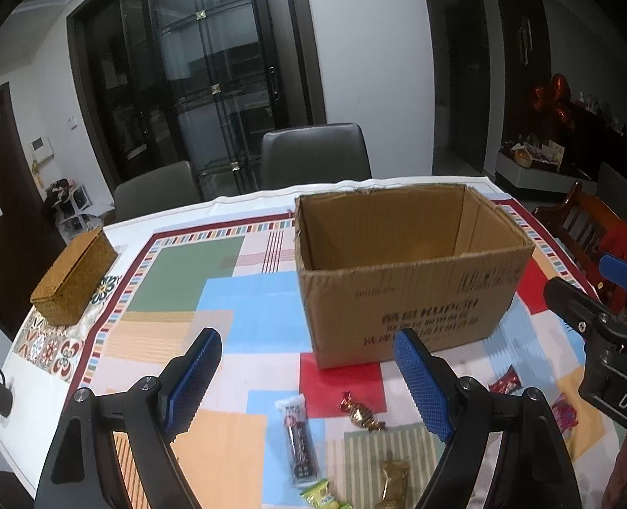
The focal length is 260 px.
distance camera the brown cardboard box at <411, 288>
(A) 11.9 cm
(B) 20.0 cm
(B)
Camera-wise, the tablecloth at <176, 288> or the long dark snack bar at <296, 432>, which is closer?
(A) the tablecloth
(B) the long dark snack bar
(B)
Compare pixel <202, 382> with pixel <246, 198>: which one is closer to the camera?
(A) pixel <246, 198>
(B) pixel <202, 382>
(B)
depth of pixel <400, 447>
(A) 31.5 cm
(B) 19.9 cm
(B)
Say the depth of pixel <147, 269>.
(A) 33.7 cm
(B) 23.2 cm
(C) 71.3 cm
(D) 49.0 cm
(D)
Who's closer to the camera, pixel <395, 320> or pixel <288, 180>?
(A) pixel <288, 180>
(B) pixel <395, 320>
(B)
Estimate how far from the lens pixel <498, 349> is.
(A) 25.9 cm
(B) 16.5 cm
(A)
Could you tell me how far apart the tablecloth at <176, 288> and the brown cardboard box at <411, 288> really are?
(A) 9.8 cm
(B) 40.8 cm
(C) 83.3 cm
(D) 19.9 cm
(B)
